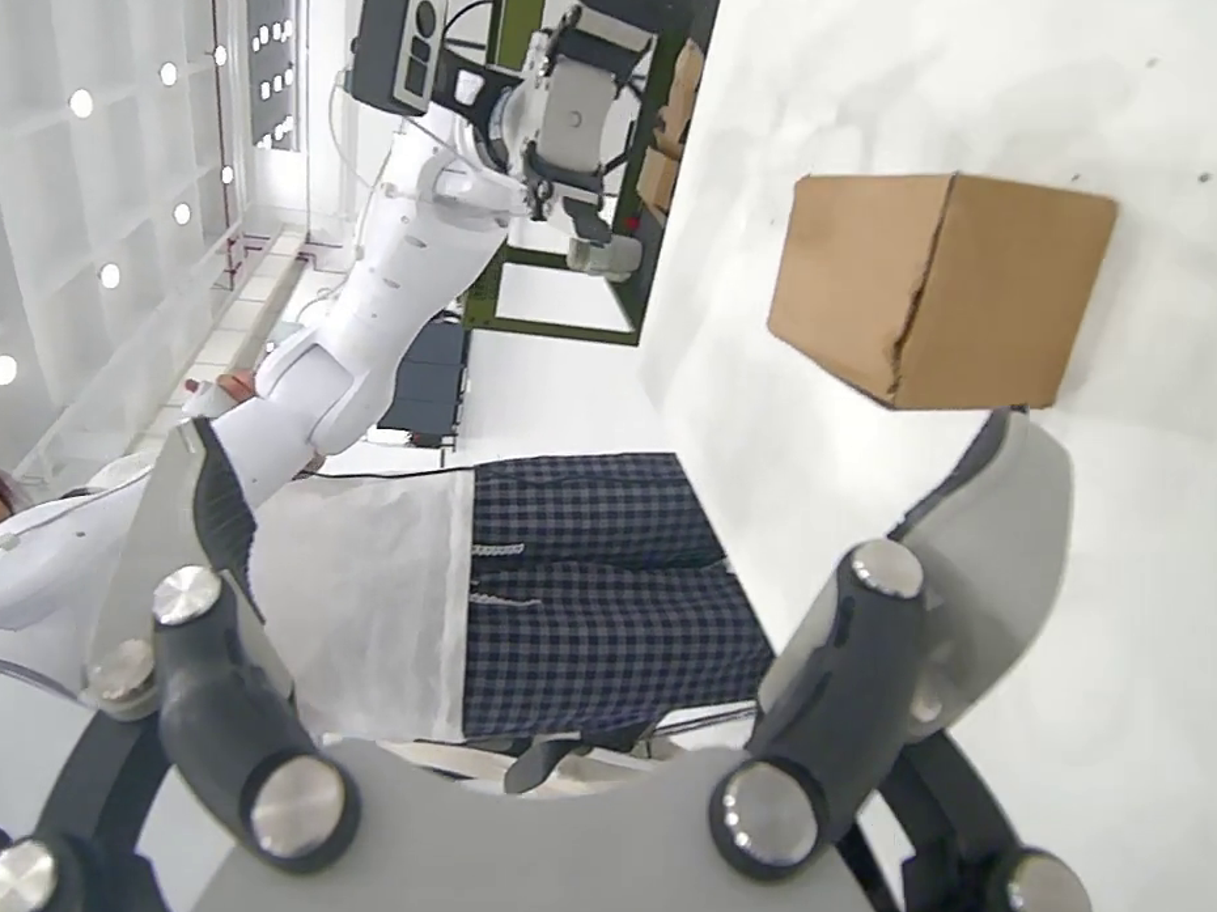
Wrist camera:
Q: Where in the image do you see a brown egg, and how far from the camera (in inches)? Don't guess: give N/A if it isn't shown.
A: N/A
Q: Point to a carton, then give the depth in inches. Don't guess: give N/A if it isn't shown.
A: (940,291), 8.5 in
